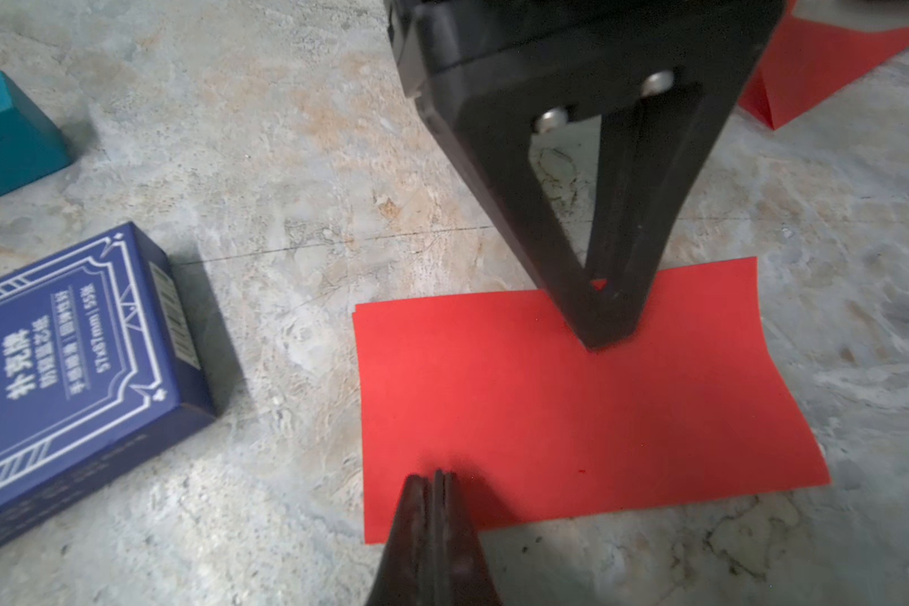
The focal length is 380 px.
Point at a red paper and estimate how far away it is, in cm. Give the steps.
Location: (577, 420)
Edge pixels: (362, 424), (778, 372)
Apparent size = √((778 - 362)² + (424 - 372)²) = 419 px
Actual size ≈ 12.2 cm
Depth = focal length · actual size / apparent size = 380 · 12.2 / 419 = 11.1 cm
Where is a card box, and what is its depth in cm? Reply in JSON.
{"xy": [21, 373], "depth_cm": 9.3}
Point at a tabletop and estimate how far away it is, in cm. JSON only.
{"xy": [285, 156], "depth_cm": 15.3}
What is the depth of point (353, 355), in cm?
11.6
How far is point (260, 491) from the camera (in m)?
0.10
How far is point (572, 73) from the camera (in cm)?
6.6
